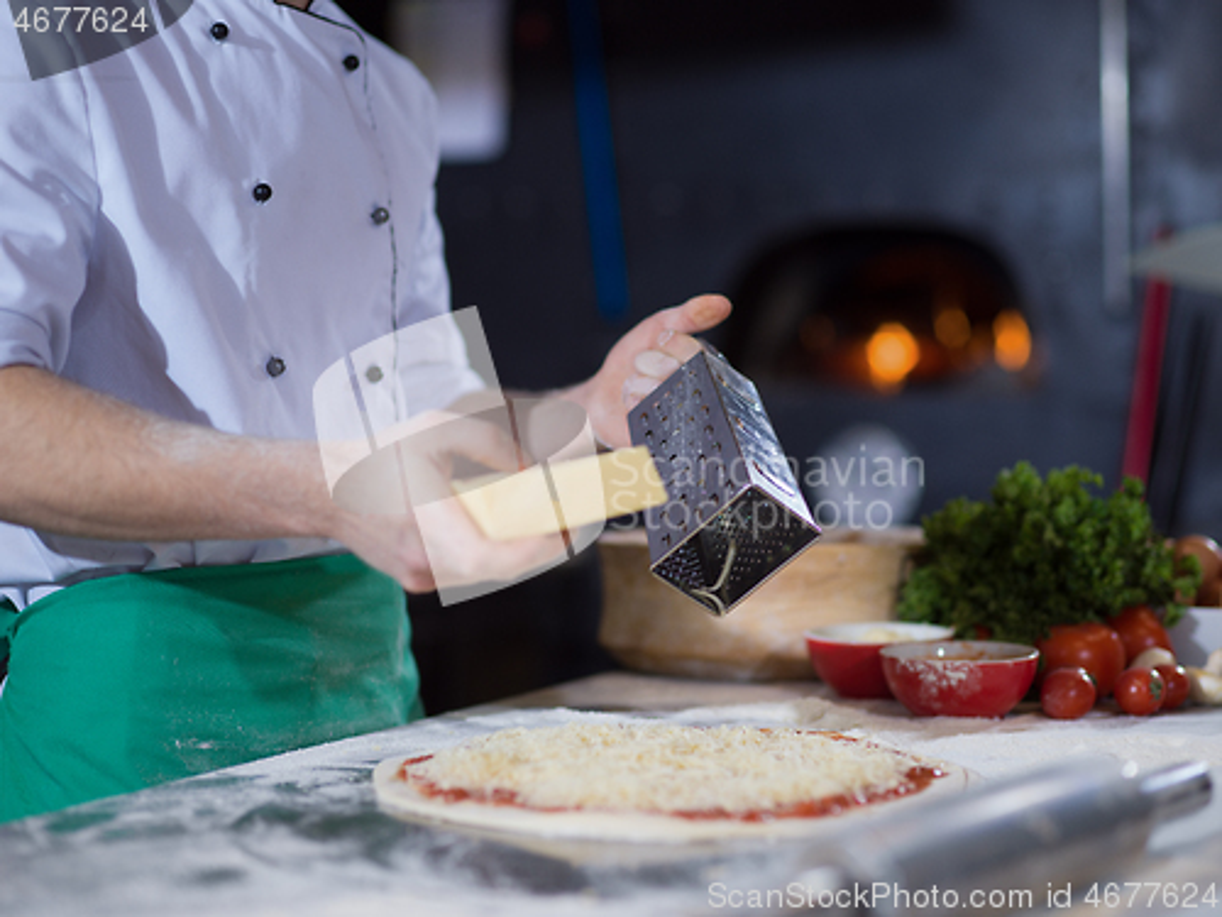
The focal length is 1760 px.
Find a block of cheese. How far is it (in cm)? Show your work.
Pixel: (563, 495)
Edge pixels: (468, 509), (661, 480)
Size in the image = √((661 - 468)² + (509 - 480)²) = 195 px
Physical size ≈ 11.6 cm
Distance = focal length × physical size / size in the image = 1760 × 11.6 / 195 = 104.7 cm
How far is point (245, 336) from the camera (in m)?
1.210
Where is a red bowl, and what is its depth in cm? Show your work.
Pixel: (959, 676)
Edge pixels: (885, 676), (1035, 676)
Size in the image = 1035 - 885 = 150 px
Physical size ≈ 10.5 cm
Distance = focal length × physical size / size in the image = 1760 × 10.5 / 150 = 123.2 cm
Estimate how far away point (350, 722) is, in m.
1.240
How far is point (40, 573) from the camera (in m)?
1.154
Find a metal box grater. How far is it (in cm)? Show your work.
Pixel: (719, 485)
Edge pixels: (692, 358), (741, 600)
Size in the image = √((741 - 692)² + (600 - 358)²) = 247 px
Physical size ≈ 15.5 cm
Distance = focal length × physical size / size in the image = 1760 × 15.5 / 247 = 110.4 cm
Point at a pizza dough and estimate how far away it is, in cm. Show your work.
Pixel: (653, 781)
Edge pixels: (375, 786), (961, 781)
Size in the image = √((961 - 375)² + (786 - 781)²) = 586 px
Physical size ≈ 34.1 cm
Distance = focal length × physical size / size in the image = 1760 × 34.1 / 586 = 102.4 cm
